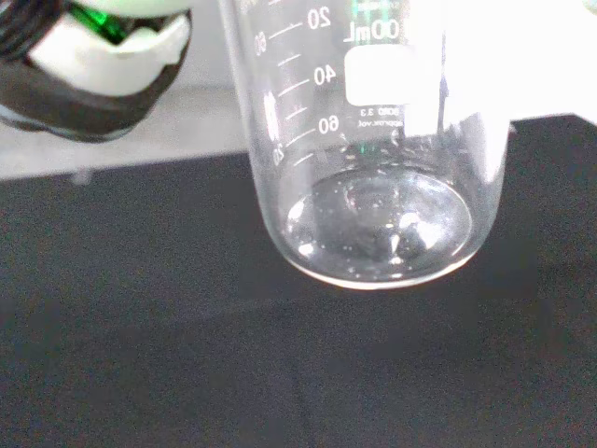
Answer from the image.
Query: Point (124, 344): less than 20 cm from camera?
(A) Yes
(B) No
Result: (B) No
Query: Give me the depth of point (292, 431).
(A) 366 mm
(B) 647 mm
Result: (A) 366 mm
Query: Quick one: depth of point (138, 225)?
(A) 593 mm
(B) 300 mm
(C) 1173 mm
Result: (A) 593 mm
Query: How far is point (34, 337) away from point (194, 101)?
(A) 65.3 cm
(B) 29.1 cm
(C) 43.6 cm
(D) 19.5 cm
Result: (A) 65.3 cm
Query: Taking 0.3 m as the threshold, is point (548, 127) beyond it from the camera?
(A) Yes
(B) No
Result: (A) Yes
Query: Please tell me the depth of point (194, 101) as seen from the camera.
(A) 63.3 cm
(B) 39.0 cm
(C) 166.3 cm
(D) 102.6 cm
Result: (D) 102.6 cm
